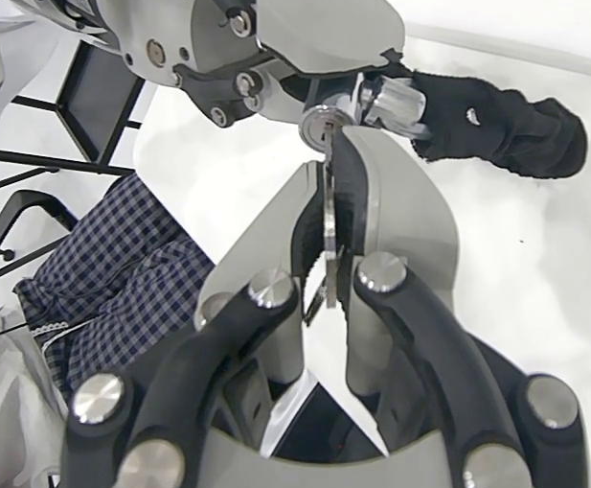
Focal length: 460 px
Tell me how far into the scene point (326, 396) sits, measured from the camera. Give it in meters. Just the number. 0.833
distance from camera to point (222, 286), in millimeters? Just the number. 94
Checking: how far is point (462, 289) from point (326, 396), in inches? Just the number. 19.7
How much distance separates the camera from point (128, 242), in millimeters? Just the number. 828
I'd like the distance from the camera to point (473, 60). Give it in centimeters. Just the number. 37.6
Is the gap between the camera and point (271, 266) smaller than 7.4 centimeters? no
